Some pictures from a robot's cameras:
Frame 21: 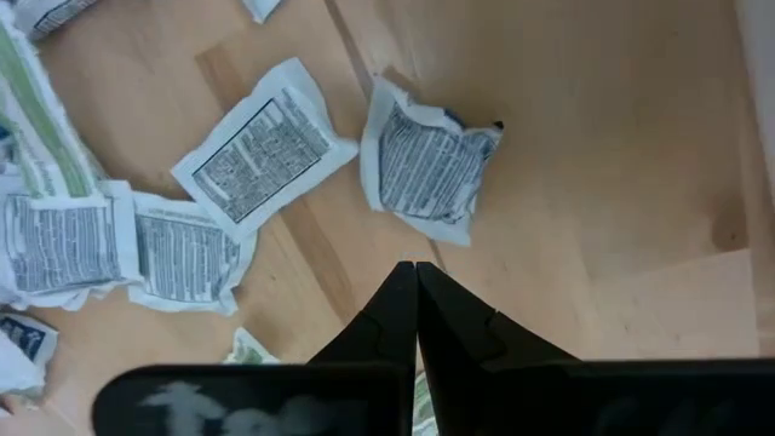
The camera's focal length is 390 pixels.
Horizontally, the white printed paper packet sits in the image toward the left.
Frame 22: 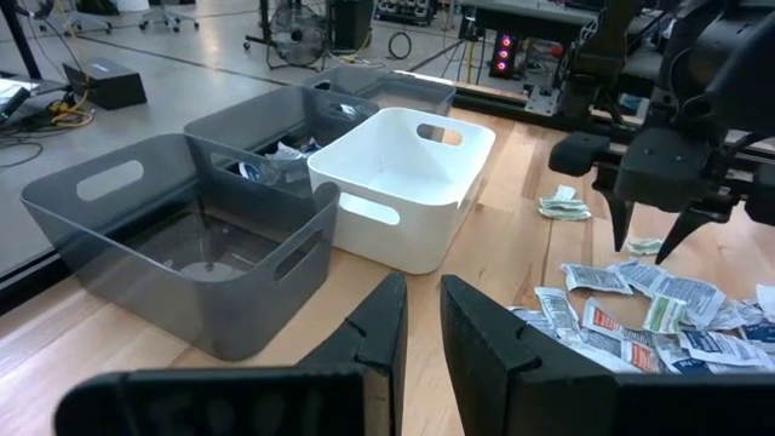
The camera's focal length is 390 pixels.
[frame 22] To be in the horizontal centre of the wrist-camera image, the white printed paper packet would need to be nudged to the left.
